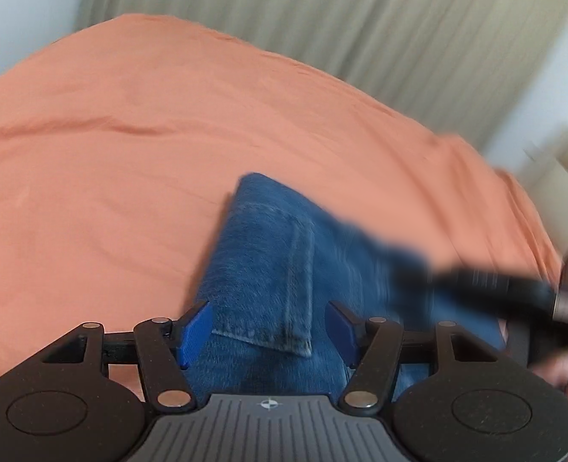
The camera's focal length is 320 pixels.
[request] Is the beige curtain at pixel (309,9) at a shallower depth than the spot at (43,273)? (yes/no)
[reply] No.
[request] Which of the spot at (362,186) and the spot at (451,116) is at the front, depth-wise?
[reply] The spot at (362,186).
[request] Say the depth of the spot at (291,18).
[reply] 1.183 m.
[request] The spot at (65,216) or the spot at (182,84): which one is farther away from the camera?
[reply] The spot at (182,84).
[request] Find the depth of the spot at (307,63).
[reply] 1.361 m.
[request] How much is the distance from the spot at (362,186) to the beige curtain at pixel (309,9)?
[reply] 1.128 m.
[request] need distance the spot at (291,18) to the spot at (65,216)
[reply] 1.355 m.
